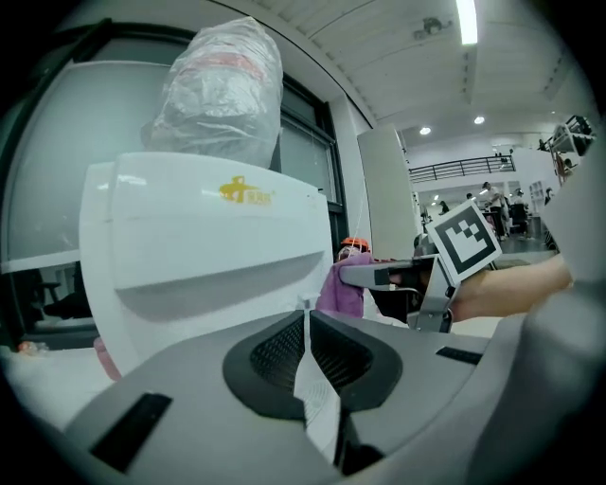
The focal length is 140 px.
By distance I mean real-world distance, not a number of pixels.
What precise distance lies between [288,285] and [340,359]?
151 mm

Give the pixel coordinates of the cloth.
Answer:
(343, 288)

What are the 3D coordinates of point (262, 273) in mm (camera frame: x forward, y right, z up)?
(183, -56, -42)

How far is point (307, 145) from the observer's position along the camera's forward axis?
125.0 centimetres

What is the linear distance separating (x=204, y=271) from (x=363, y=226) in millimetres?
1438

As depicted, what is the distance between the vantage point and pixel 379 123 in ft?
6.782

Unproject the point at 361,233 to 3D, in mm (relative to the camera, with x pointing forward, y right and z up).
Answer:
(1383, 569, 80)

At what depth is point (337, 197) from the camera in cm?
148.7

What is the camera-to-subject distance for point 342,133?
4.598 ft

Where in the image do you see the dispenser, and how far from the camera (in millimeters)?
[208,256], 105 millimeters

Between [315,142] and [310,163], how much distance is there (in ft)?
1.093

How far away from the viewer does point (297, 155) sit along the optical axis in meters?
1.148

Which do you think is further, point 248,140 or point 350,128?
point 350,128

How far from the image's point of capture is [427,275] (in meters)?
0.126

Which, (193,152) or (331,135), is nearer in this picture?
(193,152)

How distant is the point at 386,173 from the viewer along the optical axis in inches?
45.26

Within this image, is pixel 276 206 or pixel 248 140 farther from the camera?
pixel 248 140

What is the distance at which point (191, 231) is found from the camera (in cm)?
9.5

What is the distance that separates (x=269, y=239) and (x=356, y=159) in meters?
1.584
